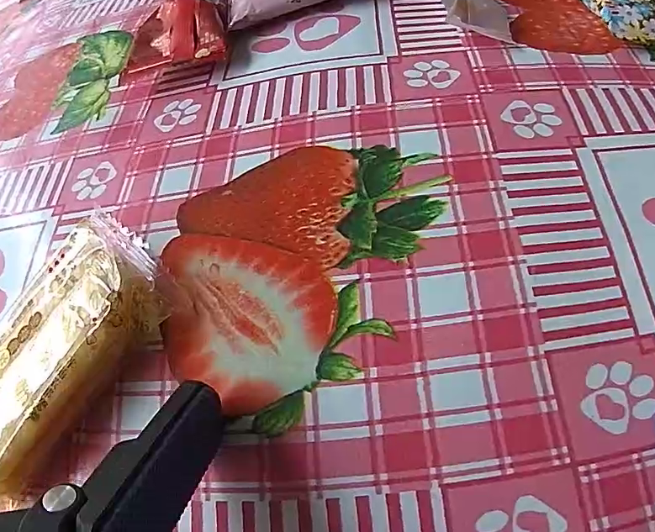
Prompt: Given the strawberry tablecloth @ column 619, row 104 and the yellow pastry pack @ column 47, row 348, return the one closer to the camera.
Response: yellow pastry pack

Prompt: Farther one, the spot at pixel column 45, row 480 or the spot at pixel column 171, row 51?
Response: spot at pixel column 171, row 51

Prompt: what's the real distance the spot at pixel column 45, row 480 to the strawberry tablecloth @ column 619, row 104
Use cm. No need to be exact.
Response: 24

